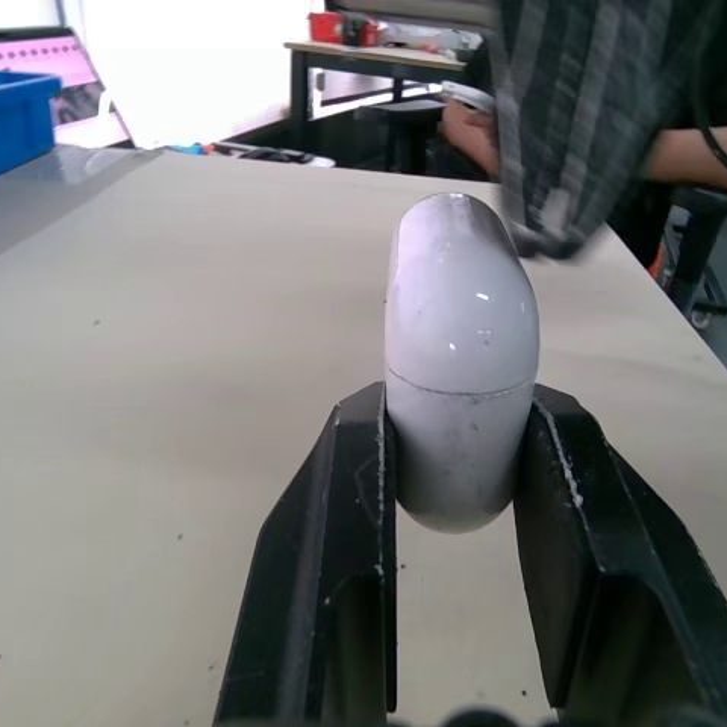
1. Across, is the earbud case bigger than 3 cm?
no
2. How long is the earbud case physically? A rough figure will do. Use a full sentence.
The estimated length of the earbud case is 5 cm.
